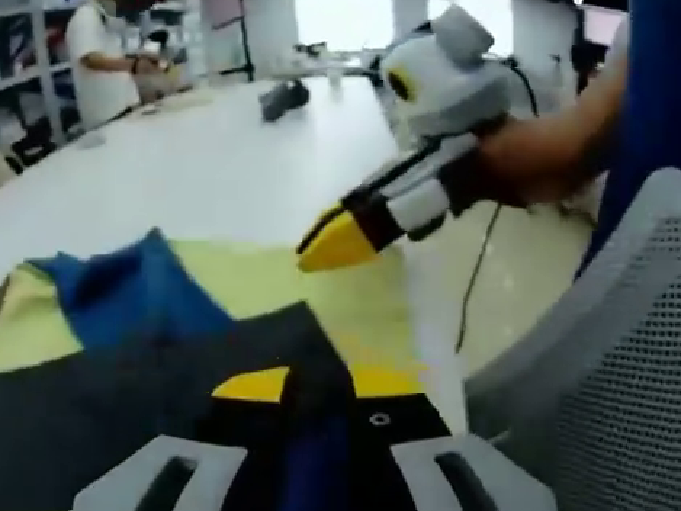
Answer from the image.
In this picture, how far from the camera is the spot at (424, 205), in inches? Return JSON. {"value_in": 6.6}
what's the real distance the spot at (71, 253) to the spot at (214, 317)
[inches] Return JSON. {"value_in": 9.0}
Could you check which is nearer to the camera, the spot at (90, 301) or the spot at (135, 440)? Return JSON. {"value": "spot at (135, 440)"}
